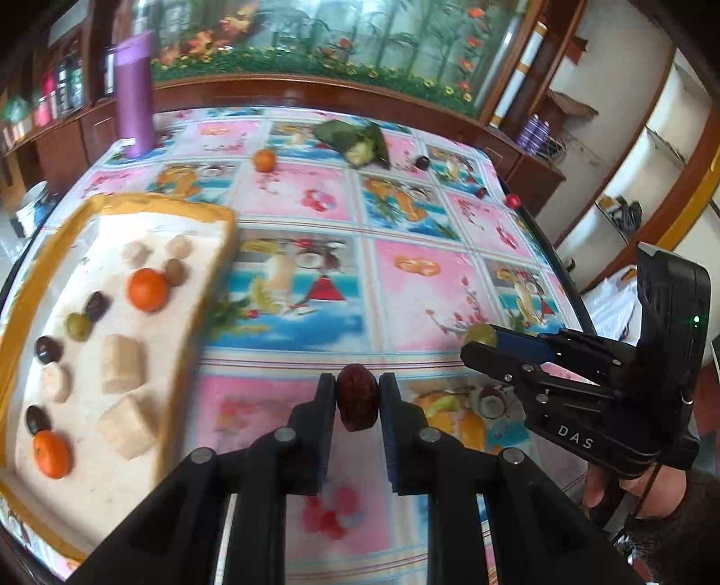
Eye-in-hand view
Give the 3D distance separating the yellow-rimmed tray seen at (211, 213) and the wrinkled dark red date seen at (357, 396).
0.201 m
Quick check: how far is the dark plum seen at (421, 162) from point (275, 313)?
0.371 m
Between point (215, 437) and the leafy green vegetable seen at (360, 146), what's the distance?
0.386 m
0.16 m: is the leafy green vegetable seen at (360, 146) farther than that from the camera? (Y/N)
Y
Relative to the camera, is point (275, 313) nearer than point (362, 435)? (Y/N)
N
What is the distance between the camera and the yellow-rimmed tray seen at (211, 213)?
0.209 m
